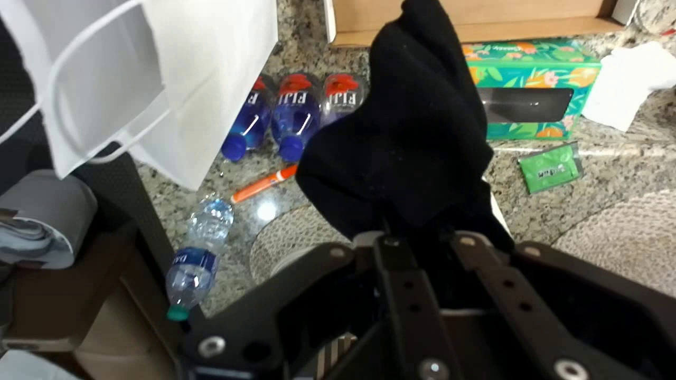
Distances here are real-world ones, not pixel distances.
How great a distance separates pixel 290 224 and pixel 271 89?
231 mm

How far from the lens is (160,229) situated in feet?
6.992

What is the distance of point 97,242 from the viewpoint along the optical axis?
2.012m

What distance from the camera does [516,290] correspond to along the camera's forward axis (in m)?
0.096

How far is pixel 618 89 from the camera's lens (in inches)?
23.91

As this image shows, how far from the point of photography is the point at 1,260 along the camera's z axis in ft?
6.019

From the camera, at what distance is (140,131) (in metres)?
0.298

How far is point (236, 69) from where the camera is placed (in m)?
0.403

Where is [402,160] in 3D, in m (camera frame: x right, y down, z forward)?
(0.024, -0.012, 0.149)

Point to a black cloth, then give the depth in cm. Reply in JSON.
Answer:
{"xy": [407, 121], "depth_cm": 14.6}

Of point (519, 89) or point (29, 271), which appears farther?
point (29, 271)

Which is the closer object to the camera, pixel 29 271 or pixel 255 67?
pixel 255 67

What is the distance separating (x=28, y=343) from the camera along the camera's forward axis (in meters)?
1.601

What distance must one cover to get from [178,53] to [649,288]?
0.966 ft

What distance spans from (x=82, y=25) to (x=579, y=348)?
40.6cm

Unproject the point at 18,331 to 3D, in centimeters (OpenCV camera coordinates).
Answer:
(-133.8, 58.5, 161.2)

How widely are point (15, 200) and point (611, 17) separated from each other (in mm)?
2156

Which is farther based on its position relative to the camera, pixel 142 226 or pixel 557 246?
pixel 142 226

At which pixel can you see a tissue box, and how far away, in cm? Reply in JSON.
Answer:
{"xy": [533, 74], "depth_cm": 51.3}
